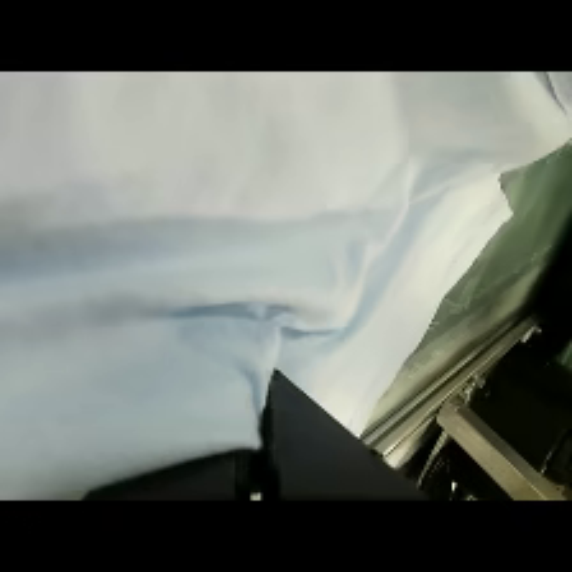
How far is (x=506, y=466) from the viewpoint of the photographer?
0.457m

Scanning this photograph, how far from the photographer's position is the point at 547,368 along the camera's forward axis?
0.507 m

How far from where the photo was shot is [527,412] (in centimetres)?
48.2

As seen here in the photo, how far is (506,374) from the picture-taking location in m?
0.509

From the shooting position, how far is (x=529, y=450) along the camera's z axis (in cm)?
46.1
